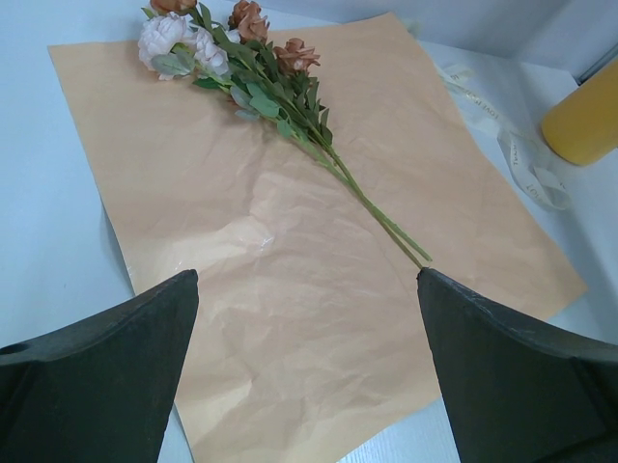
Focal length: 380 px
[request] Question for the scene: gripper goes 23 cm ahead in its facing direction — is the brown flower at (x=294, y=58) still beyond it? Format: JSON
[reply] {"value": true}
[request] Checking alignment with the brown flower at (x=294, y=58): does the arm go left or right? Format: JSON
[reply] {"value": "left"}
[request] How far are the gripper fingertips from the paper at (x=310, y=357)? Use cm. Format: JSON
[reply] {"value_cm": 24.1}
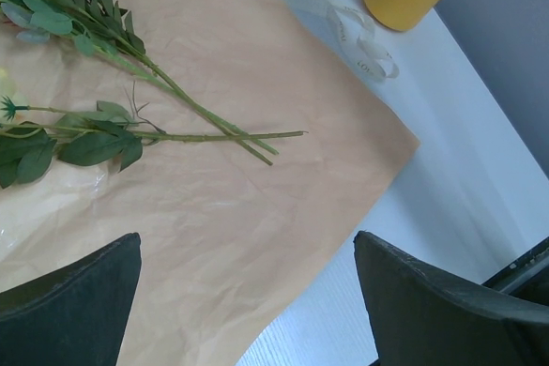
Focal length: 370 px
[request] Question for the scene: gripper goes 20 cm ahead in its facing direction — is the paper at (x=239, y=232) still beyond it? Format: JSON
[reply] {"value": false}
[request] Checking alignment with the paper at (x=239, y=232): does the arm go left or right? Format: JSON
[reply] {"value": "left"}
